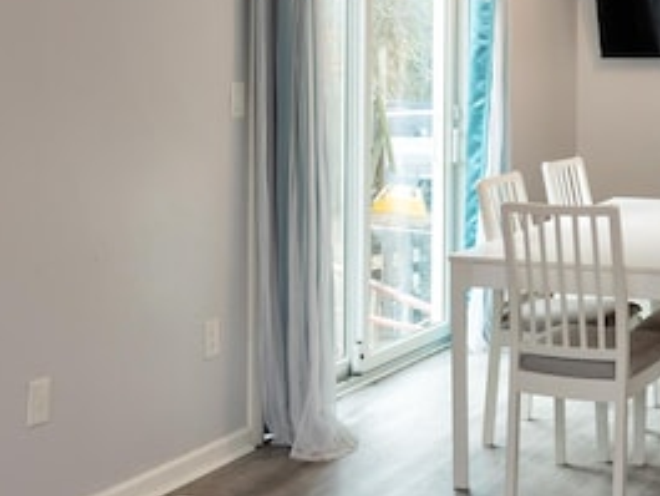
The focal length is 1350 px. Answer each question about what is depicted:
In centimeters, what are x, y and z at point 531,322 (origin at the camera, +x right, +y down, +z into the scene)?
(62, 23, 412)

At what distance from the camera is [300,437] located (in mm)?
4737

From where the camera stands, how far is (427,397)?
5.56m

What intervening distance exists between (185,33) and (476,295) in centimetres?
270

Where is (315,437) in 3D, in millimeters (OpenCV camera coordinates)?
(-50, 663, 4741)

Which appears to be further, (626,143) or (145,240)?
(626,143)

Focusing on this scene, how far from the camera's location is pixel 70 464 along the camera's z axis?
4.02m

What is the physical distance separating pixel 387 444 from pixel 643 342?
108cm

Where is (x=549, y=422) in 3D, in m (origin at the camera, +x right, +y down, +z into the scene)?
(0.84, 0.67, 5.15)

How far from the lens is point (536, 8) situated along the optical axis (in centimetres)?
724

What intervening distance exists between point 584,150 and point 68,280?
457cm

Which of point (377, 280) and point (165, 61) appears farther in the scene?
point (377, 280)

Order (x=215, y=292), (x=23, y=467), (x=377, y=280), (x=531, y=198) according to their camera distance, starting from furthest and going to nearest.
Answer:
(x=531, y=198)
(x=377, y=280)
(x=215, y=292)
(x=23, y=467)

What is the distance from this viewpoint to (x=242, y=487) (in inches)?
173

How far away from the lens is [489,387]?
4.73 meters

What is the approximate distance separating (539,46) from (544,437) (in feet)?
9.85

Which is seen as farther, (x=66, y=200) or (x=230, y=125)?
(x=230, y=125)

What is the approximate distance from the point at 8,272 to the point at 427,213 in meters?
3.04

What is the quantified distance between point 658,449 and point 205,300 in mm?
1676

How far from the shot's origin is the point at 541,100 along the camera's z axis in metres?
7.38

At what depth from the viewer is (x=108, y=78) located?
161 inches

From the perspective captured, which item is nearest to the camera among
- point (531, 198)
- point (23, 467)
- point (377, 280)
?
point (23, 467)

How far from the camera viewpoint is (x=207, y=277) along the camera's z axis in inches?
181
